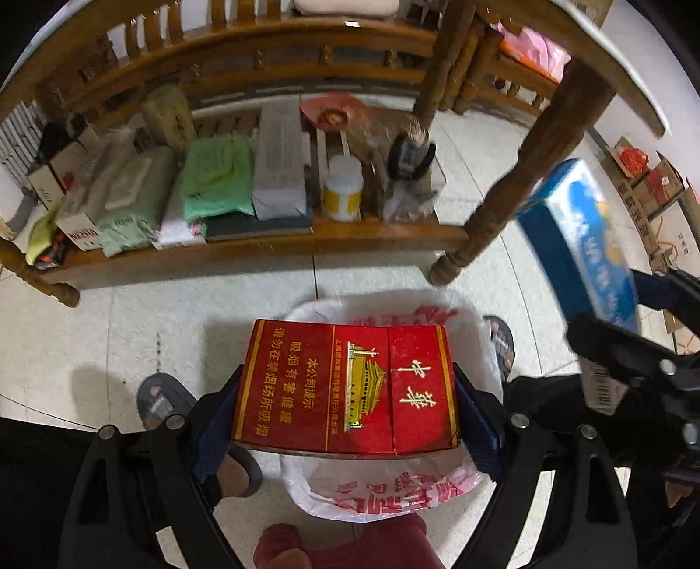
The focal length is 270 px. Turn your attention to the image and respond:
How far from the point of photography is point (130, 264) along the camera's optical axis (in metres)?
0.320

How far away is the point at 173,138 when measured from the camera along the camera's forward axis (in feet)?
1.028

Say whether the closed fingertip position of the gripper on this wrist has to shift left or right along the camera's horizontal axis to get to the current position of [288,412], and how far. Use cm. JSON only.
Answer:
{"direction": "left", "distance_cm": 2.1}

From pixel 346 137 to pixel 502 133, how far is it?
902 mm

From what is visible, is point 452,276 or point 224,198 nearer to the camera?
point 224,198

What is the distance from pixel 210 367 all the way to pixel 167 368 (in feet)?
0.316

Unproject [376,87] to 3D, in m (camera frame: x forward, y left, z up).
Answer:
(0.848, -0.117, 0.842)

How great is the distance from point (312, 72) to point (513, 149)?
0.818 metres

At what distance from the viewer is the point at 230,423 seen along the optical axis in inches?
3.28

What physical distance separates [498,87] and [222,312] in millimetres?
1284

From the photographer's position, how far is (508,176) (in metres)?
0.273

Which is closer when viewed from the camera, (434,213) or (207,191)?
(207,191)

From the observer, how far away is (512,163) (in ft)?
2.522

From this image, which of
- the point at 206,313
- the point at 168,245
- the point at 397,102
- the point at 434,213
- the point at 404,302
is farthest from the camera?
the point at 397,102

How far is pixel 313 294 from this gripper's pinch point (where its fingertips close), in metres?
0.384

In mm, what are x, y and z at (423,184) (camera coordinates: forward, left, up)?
(324, -100, 146)

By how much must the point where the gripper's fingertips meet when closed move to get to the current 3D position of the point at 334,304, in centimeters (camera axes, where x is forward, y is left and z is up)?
(13.6, 1.3, 2.5)

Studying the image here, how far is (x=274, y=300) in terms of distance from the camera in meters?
0.495

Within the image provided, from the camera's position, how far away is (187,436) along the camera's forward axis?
6.4cm

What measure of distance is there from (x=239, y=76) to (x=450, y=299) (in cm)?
90.9

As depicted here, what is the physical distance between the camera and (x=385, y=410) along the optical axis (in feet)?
0.299

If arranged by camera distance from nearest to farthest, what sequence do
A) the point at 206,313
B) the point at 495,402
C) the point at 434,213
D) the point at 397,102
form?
the point at 495,402 < the point at 434,213 < the point at 206,313 < the point at 397,102

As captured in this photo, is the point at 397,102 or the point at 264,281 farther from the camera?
the point at 397,102

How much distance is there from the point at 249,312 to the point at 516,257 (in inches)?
25.68

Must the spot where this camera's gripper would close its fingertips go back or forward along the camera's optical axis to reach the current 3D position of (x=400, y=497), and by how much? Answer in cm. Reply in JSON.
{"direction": "forward", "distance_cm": 7.9}

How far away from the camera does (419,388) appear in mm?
96

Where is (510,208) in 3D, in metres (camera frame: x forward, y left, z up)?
(0.300, -0.219, 0.115)
